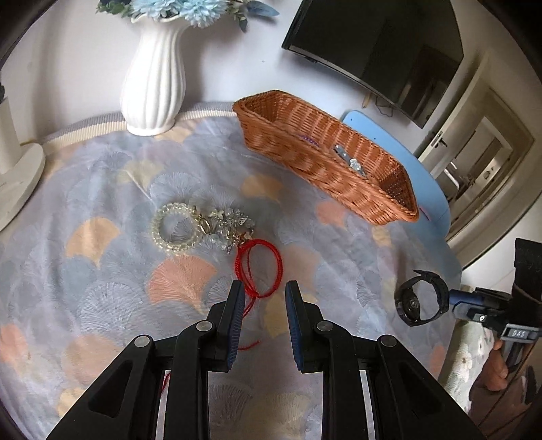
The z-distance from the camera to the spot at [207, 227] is 0.188 m.
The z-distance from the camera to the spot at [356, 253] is 0.235 m.
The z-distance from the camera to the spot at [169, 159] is 0.223 m.
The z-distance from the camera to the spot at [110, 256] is 0.137 m.
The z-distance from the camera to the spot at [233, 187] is 0.230 m.
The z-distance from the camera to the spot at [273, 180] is 0.261 m.
